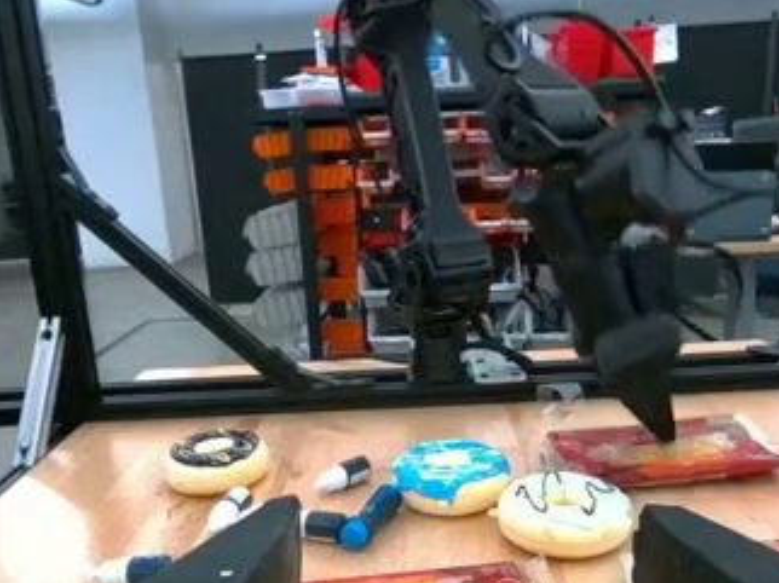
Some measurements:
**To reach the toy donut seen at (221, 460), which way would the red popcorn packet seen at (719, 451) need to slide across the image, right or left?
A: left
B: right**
A

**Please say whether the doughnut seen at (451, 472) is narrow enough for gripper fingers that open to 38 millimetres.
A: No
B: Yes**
A

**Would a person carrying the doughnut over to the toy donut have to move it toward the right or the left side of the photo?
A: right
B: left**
B

